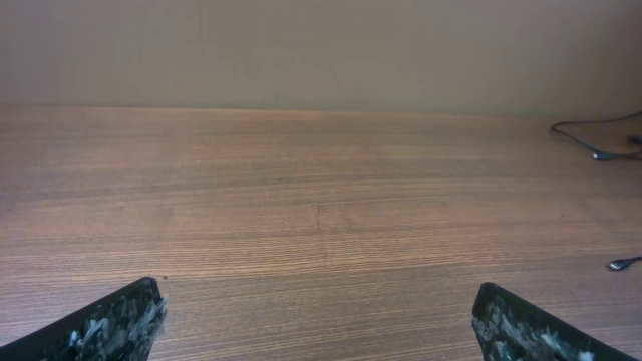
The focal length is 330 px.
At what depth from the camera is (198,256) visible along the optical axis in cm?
31.2

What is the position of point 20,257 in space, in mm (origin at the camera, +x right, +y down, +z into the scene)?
(-273, 69, 292)

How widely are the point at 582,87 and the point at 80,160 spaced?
0.948 metres

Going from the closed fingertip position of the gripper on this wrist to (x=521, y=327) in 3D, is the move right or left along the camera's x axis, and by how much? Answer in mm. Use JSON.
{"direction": "right", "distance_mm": 47}

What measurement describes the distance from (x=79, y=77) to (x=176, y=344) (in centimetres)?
50.4

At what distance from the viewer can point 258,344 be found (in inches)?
9.75

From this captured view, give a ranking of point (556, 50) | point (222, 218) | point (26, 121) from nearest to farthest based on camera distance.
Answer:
point (222, 218) → point (26, 121) → point (556, 50)

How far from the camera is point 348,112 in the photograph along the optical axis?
627 millimetres

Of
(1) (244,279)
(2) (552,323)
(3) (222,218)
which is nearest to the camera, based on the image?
(2) (552,323)

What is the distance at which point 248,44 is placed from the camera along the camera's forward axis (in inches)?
21.53

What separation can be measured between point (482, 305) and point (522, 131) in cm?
65.4

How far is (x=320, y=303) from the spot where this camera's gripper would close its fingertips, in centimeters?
20.0

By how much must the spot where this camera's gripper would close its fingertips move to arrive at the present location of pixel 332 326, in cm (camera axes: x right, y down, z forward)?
(1.0, 8.5, 17.0)

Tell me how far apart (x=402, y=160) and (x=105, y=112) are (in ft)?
1.606

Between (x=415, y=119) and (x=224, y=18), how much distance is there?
0.383 meters

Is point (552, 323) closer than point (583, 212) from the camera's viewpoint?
Yes

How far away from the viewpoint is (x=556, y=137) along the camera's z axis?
62.3 cm

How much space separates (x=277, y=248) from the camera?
329mm

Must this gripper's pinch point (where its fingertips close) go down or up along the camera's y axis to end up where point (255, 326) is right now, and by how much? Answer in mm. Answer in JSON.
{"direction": "down", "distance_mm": 82}

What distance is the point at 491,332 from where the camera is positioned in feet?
0.285

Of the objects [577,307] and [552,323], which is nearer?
[552,323]

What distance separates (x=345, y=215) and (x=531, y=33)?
545 mm

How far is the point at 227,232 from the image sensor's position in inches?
13.43

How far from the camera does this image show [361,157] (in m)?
0.492

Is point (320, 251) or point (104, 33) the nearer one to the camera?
point (320, 251)

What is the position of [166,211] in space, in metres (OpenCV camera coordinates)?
(-0.172, 0.033, 0.358)

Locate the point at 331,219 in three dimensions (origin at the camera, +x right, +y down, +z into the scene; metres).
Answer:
(0.011, 0.043, 0.372)
